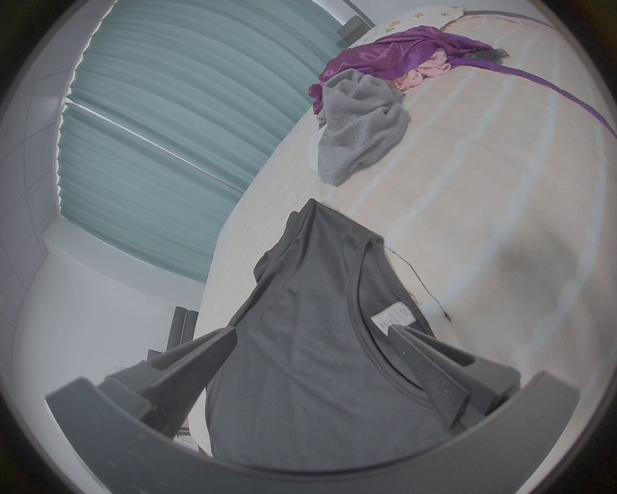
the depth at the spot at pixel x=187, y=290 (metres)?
2.039m
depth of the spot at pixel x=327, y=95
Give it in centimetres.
20.5cm
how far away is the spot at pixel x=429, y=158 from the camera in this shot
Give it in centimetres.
15.4cm
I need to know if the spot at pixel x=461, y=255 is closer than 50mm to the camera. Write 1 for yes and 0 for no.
0
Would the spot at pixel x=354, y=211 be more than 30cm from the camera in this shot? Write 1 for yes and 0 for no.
0
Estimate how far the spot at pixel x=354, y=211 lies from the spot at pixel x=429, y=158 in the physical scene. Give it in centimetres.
11.6cm
